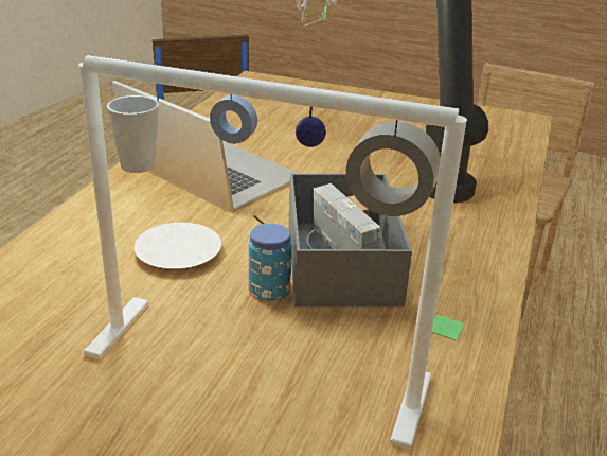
Which is farther away in this picture, the tile at <447, 327> or the cup at <135, 132>? tile
between the jar at <269, 261> and point <309, 176> which is further from camera point <309, 176>
What is the depth value of point <157, 165> (feet)? Just the number. 5.6
Need depth of point <313, 164> from the camera. In feet, please. Just the number. 5.9
In this image, which is closer: point <204, 110> or point <305, 212>? point <305, 212>
distance from the cup at <135, 132> to the tile at <447, 327> (feet)? Just the number. 2.1
How far is point <385, 360> from me, looking through this camera (feet)? Just the number. 3.9
I'm wondering how far the jar at <269, 261> is from point <305, 212>. In feet, please. Just the number. 1.0
